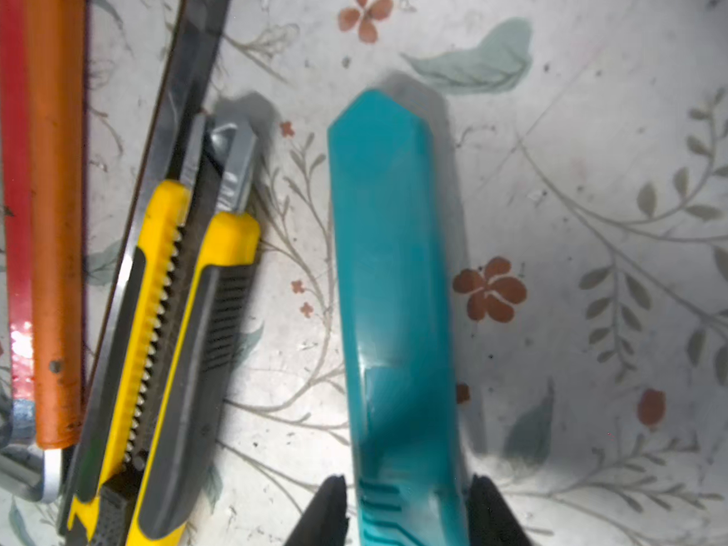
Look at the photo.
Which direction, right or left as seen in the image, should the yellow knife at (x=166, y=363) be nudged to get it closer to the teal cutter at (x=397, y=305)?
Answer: right
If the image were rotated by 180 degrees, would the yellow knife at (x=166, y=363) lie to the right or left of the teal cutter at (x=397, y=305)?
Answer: right
